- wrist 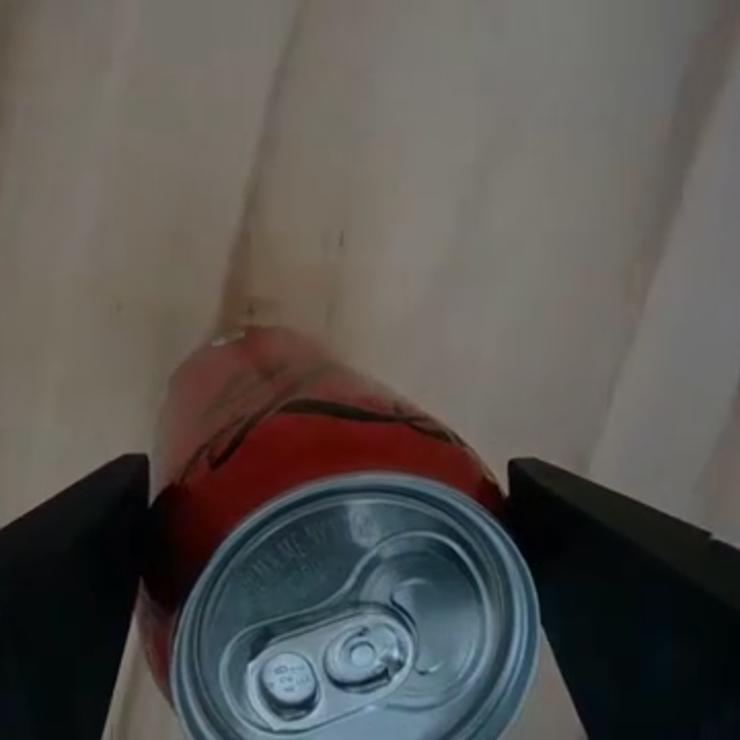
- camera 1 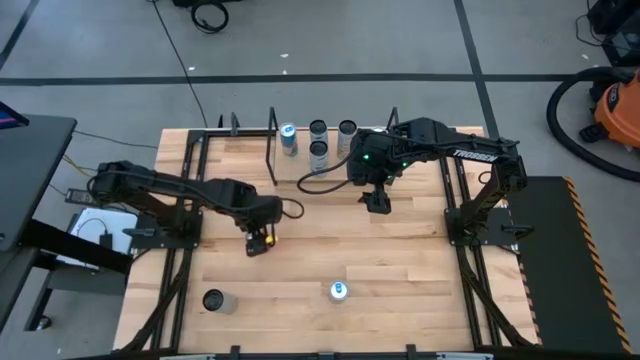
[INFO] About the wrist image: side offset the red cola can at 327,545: 4 millimeters to the left
